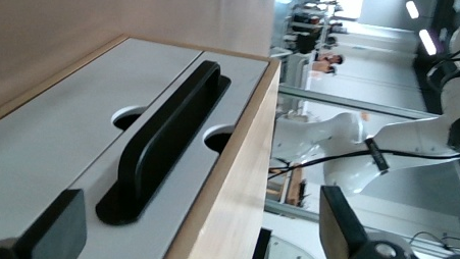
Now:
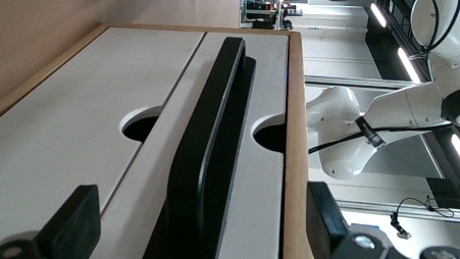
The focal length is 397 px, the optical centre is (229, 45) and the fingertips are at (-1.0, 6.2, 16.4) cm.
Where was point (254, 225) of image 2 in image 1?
[177, 196]
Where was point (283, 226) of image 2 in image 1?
[196, 200]
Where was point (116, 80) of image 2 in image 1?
[120, 82]
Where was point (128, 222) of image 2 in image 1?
[97, 180]
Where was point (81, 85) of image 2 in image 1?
[93, 83]
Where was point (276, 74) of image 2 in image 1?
[243, 94]
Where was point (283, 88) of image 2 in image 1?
[242, 105]
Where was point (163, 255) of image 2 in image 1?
[111, 202]
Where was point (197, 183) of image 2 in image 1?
[137, 161]
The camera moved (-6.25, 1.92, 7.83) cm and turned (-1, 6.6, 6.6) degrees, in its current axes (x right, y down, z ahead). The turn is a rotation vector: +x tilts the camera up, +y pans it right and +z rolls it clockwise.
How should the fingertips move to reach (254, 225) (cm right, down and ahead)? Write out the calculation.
In image 1: (177, 196)
Lens distortion: small
With the camera's turn undone = (177, 196) rotated by (1, -6.6, -6.6) degrees = (148, 199)
Disparity in x = 148 - 254 = -106 px
Pixels from centre = 148 - 229 = -81 px
Depth = (focal length · move right - pixels from centre · move ahead) / disparity = (397 · (-6.25) - (-81) · 7.83) / (-106) = (-2481.25 - (-634.23)) / (-106) = -1847.02 / (-106) = 17.4 cm
Right of the camera = (x - centre x) · depth / focal length = (254 - 229) · 17.4 / 397 = 1.1 cm
Down from the camera = (y - centre y) · depth / focal length = (225 - 45) · 17.4 / 397 = 7.9 cm
From the fingertips = (right, down, depth) - fingertips = (1.1, 7.9, 17.4) - (-1.0, 6.2, 16.4) = (2.1, 1.7, 1.0) cm
Would closing now pinch that exact spot? no
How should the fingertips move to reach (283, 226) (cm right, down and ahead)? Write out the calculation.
In image 1: (196, 200)
Lens distortion: small
With the camera's turn undone = (196, 200) rotated by (1, -6.6, -6.6) degrees = (168, 200)
Disparity in x = 168 - 283 = -115 px
Pixels from centre = 168 - 229 = -61 px
Depth = (focal length · move right - pixels from centre · move ahead) / disparity = (397 · (-6.25) - (-61) · 7.83) / (-115) = (-2481.25 - (-477.63)) / (-115) = -2003.62 / (-115) = 17.4 cm
Right of the camera = (x - centre x) · depth / focal length = (283 - 229) · 17.4 / 397 = 2.4 cm
Down from the camera = (y - centre y) · depth / focal length = (226 - 45) · 17.4 / 397 = 7.9 cm
From the fingertips = (right, down, depth) - fingertips = (2.4, 7.9, 17.4) - (-1.0, 6.2, 16.4) = (3.4, 1.7, 1.0) cm
Would closing now pinch that exact spot? no
